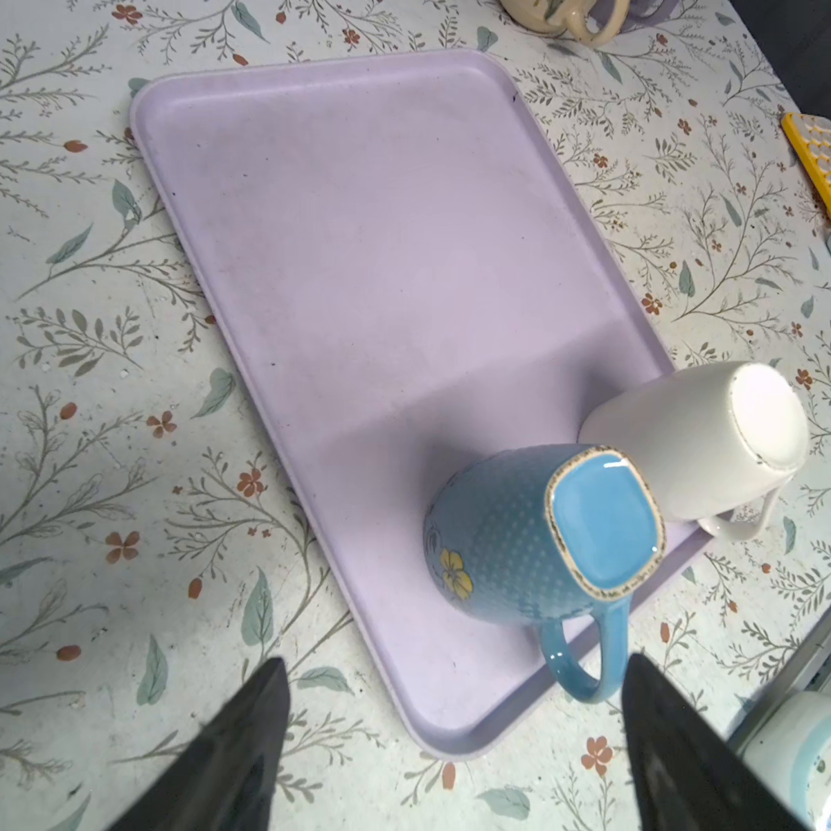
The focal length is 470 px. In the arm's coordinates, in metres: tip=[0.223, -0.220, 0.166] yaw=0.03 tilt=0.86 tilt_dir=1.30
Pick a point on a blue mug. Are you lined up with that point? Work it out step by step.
Blue mug: pixel (538, 532)
Going straight down, the gripper lands at: (351, 633)
Offset right in the image ≈ 0.052 m
Offset up in the image ≈ 0.035 m
Image right, in the arm's axes = (cos(yaw), sin(yaw)) = (cos(0.03), sin(0.03)) = (1.000, 0.030)
Image up, in the arm's axes = (-sin(yaw), cos(yaw)) = (-0.030, 1.000)
Move = offset right · image right + offset up · image up = 0.052 · (1.000, 0.030) + 0.035 · (-0.030, 1.000) = (0.051, 0.037) m
New position = tip + move = (0.223, -0.220) + (0.051, 0.037) = (0.274, -0.183) m
Length of the move = √(0.051² + 0.037²) = 0.063 m
Lined up (within 0.02 m)? 0.063 ≥ 0.02, so no
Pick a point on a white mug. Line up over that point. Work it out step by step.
White mug: pixel (704, 431)
Going straight down, the gripper lands at: (351, 633)
Offset right in the image ≈ 0.152 m
Offset up in the image ≈ 0.083 m
Image right, in the arm's axes = (cos(yaw), sin(yaw)) = (cos(0.03), sin(0.03)) = (1.000, 0.030)
Image up, in the arm's axes = (-sin(yaw), cos(yaw)) = (-0.030, 1.000)
Move = offset right · image right + offset up · image up = 0.152 · (1.000, 0.030) + 0.083 · (-0.030, 1.000) = (0.150, 0.088) m
New position = tip + move = (0.223, -0.220) + (0.150, 0.088) = (0.373, -0.132) m
Length of the move = √(0.150² + 0.088²) = 0.174 m
Lined up before moving (within 0.02 m)? 0.174 ≥ 0.02, so no
